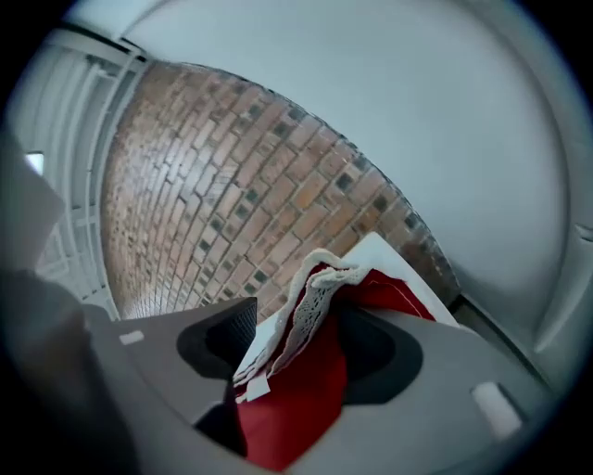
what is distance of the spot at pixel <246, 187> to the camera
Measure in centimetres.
The depth is 41.0 cm.

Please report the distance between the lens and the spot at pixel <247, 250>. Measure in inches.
18.1 in, roughly.

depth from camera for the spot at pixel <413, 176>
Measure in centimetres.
Maybe 25.1 cm.

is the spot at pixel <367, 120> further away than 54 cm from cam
No.

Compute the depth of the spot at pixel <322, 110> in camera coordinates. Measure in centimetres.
About 28.7 cm.

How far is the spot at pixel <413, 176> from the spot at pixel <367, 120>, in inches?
6.3 in or so.

